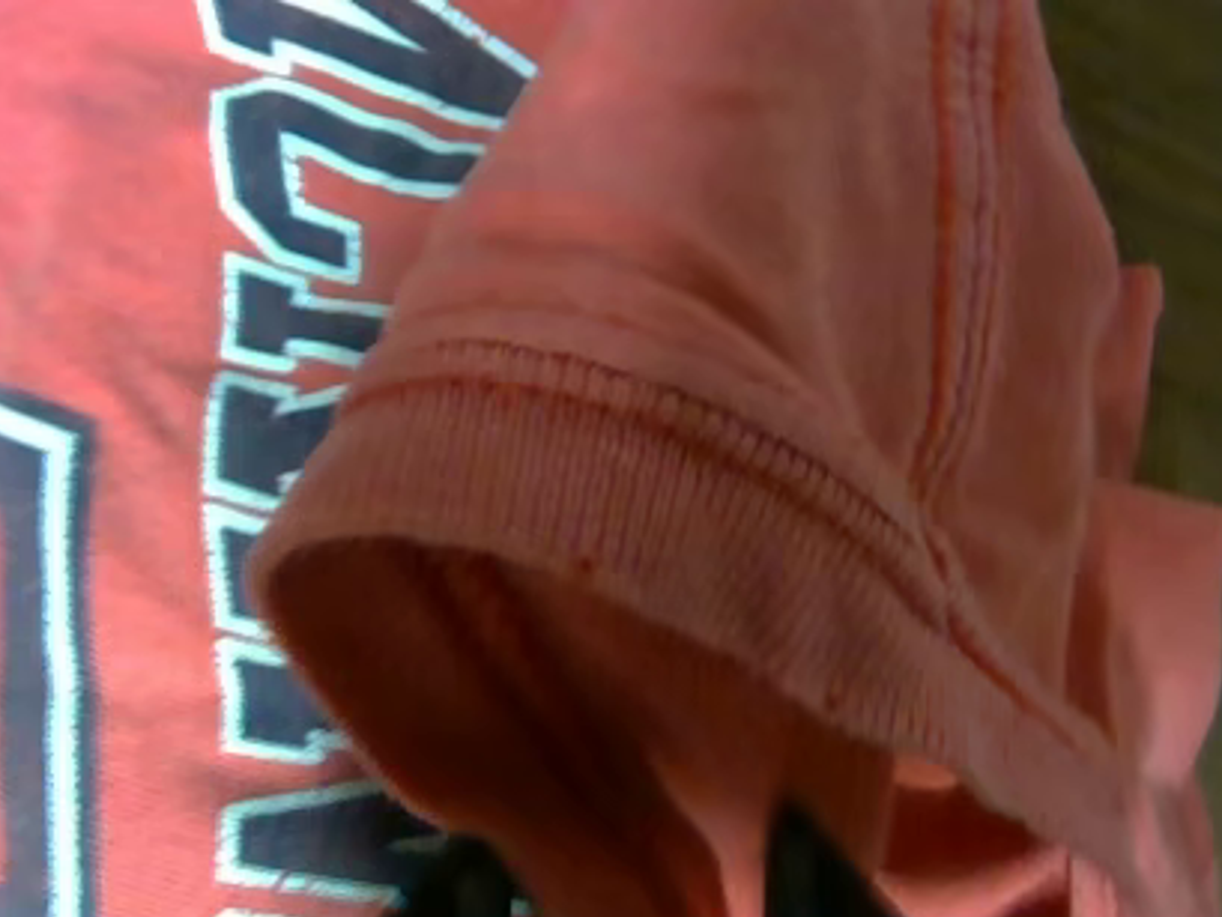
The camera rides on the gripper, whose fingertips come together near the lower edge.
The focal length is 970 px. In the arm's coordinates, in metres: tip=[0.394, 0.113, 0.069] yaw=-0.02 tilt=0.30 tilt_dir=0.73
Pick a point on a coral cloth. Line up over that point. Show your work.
Coral cloth: at (748, 548)
Where the gripper would land: (531, 632)
Error right in the picture ~ 0.006 m
Error up in the picture ~ 0.038 m
Picture right, in the arm's axes = (cos(yaw), sin(yaw)) = (cos(-0.02), sin(-0.02)) = (1.000, -0.020)
Picture up, in the arm's axes = (-sin(yaw), cos(yaw)) = (0.020, 1.000)
Move = error right * picture right + error up * picture up = 0.006 * (1.000, -0.020) + 0.038 * (0.020, 1.000) = (0.007, 0.038) m
Target = tip + move = (0.394, 0.113) + (0.007, 0.038) = (0.401, 0.151) m
Length of the move = sqrt(0.007**2 + 0.038**2) = 0.039 m
Lined up before moving (within 0.02 m)? 0.039 >= 0.02, so no
